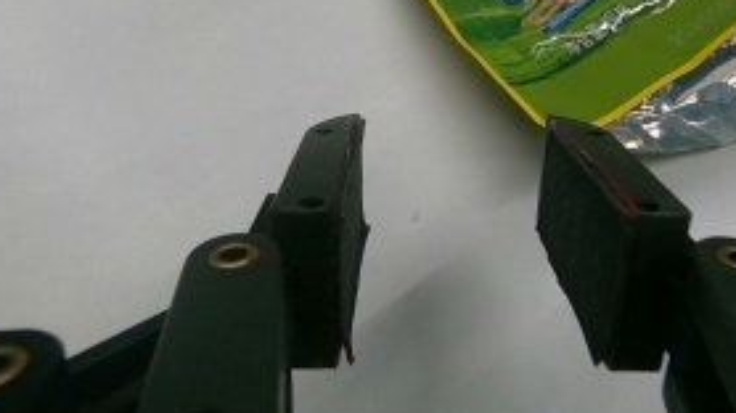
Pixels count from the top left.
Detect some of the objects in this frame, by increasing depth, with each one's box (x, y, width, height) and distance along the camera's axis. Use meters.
black plastic part: [267, 114, 101, 254]; 0.085 m
black plastic part: [537, 116, 154, 255]; 0.087 m

